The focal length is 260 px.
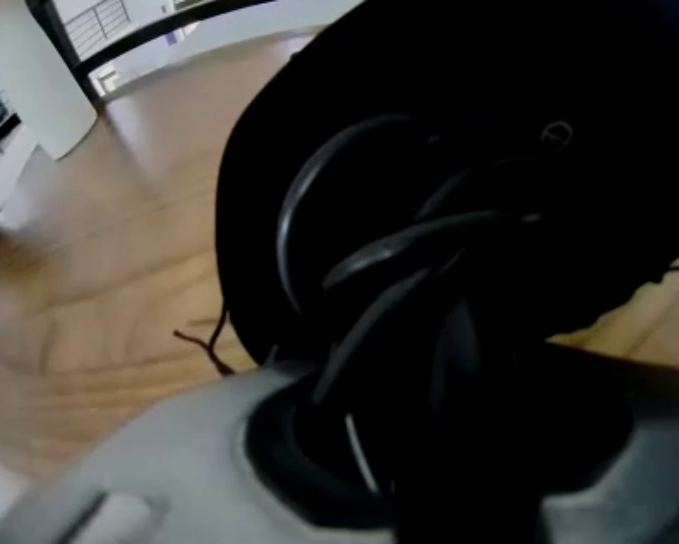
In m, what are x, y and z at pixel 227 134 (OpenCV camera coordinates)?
(-0.110, -0.118, 0.222)

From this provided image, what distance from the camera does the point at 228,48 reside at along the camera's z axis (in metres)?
0.320

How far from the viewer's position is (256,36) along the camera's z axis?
324mm

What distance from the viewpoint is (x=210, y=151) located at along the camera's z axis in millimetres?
216

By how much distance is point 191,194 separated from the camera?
200mm

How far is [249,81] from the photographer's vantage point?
258mm

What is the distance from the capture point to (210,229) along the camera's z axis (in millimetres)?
183

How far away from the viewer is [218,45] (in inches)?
13.22

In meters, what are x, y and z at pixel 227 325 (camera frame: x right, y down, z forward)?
(-0.065, 0.031, 0.157)

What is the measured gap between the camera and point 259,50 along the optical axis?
0.295m

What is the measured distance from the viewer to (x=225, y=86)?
0.263m
